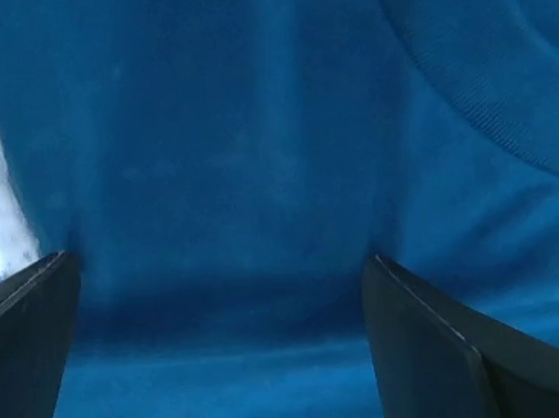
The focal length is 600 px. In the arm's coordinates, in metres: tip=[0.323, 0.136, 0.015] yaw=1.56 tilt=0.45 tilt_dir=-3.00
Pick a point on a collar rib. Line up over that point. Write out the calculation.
Collar rib: pixel (532, 109)
Spot straight below the gripper: (217, 267)
Error right in the image ≈ 0.069 m
Error up in the image ≈ 0.043 m
Image right, in the arm's axes = (cos(yaw), sin(yaw)) = (cos(1.56), sin(1.56)) = (0.011, 1.000)
Image up, in the arm's axes = (-sin(yaw), cos(yaw)) = (-1.000, 0.011)
Move = error right * image right + error up * image up = 0.069 * (0.011, 1.000) + 0.043 * (-1.000, 0.011) = (-0.042, 0.069) m
Target = tip + move = (0.323, 0.136) + (-0.042, 0.069) = (0.281, 0.205) m
Length of the move = sqrt((-0.042)^2 + 0.069^2) = 0.081 m
Lined up before moving (within 0.02 m)? 0.081 >= 0.02, so no
